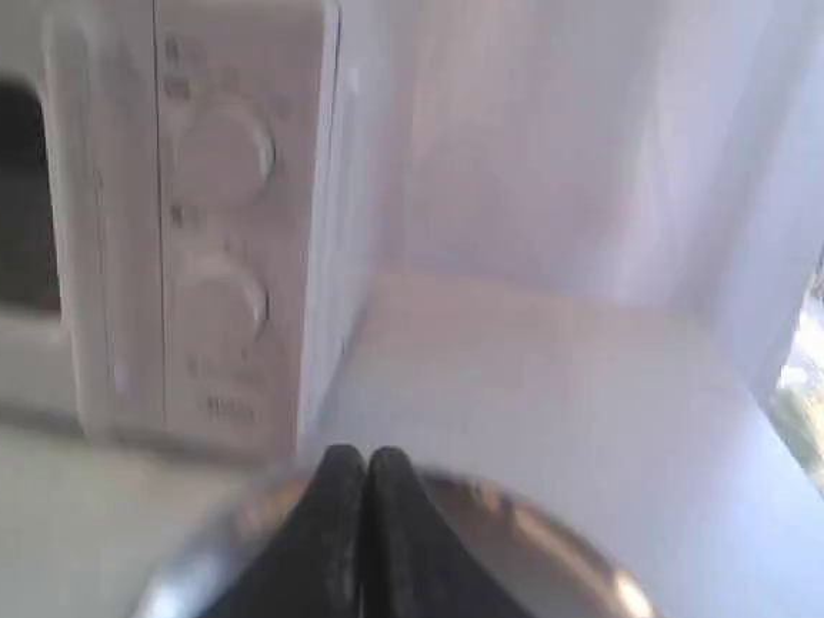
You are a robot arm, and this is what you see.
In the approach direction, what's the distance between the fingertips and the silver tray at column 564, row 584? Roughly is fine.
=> ~20cm
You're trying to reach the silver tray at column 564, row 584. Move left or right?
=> Right
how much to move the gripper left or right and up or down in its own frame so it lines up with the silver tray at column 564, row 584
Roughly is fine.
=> Right by 11cm, down by 19cm
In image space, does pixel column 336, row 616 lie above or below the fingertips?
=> Below
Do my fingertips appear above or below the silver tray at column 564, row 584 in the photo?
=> Above
